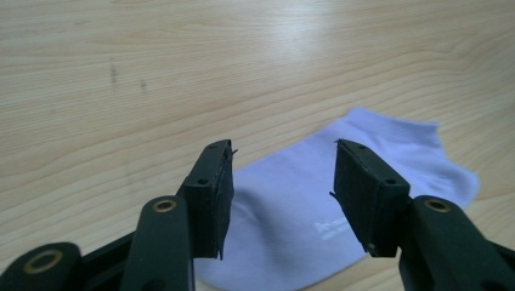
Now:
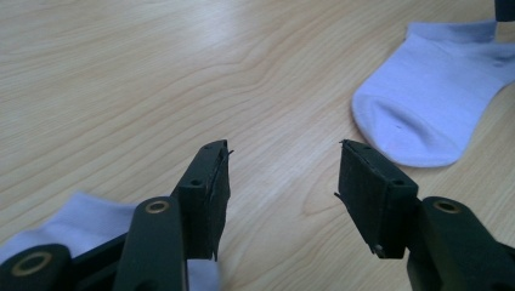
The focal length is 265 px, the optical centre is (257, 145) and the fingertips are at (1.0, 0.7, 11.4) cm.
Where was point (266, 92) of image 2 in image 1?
[473, 78]
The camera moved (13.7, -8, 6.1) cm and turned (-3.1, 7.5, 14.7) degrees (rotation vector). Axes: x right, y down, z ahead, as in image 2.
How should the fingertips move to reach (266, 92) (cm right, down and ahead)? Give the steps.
Match in image 1: (473, 78)
Lens distortion: small
Without the rotation = (473, 78) rotated by (3.1, -7.5, -14.7) degrees = (401, 24)
Disparity in x = 401 - 266 = 135 px
Pixels from centre = 401 - 257 = 144 px
Depth = (focal length * move right - pixels from centre * move ahead) / disparity = (265 * 13.7 - 144 * 6.1) / 135 = (3630.5 - 878.4) / 135 = 2752.1 / 135 = 20.4 cm
Right of the camera = (x - centre x) * depth / focal length = (266 - 257) * 20.4 / 265 = 0.7 cm
Down from the camera = (y - centre y) * depth / focal length = (92 - 145) * 20.4 / 265 = -4.1 cm
From the fingertips = (right, down, depth) - fingertips = (0.7, -4.1, 20.4) - (1.0, 0.7, 11.4) = (-0.3, -4.8, 9.0) cm
Would closing now pinch that exact spot? no
